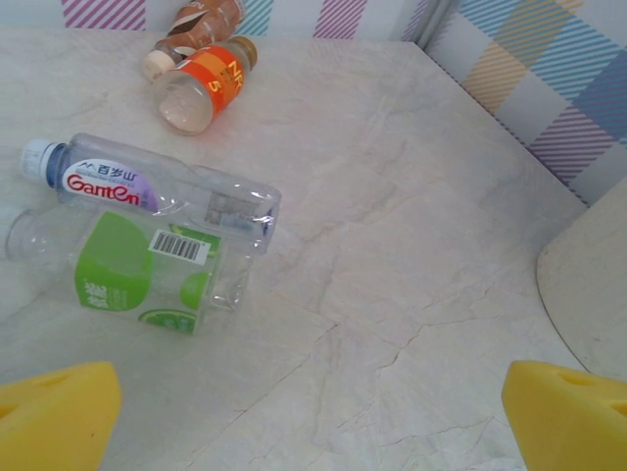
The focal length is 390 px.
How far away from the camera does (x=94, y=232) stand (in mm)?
224

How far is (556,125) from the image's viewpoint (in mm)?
607

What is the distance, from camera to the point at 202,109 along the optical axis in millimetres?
351

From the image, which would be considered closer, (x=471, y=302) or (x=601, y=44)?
(x=471, y=302)

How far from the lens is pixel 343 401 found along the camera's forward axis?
0.884 feet

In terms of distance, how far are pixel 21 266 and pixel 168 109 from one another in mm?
187

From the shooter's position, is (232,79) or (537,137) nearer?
(232,79)

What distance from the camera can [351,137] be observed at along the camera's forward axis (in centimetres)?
46.8

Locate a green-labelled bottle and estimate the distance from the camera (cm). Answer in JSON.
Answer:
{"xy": [137, 270], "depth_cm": 22.0}

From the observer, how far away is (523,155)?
1.941 feet

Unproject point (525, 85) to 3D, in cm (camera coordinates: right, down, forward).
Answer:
(36.0, -24.9, 63.0)

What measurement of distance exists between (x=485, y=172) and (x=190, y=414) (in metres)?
0.470

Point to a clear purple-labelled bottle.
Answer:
[157, 191]

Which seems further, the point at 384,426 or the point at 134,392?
the point at 384,426

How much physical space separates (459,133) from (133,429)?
54.2cm

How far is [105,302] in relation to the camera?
9.13 inches

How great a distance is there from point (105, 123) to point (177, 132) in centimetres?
6.5

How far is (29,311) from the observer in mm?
240

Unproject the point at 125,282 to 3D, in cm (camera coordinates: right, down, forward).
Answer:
(-10.4, 2.6, 21.9)
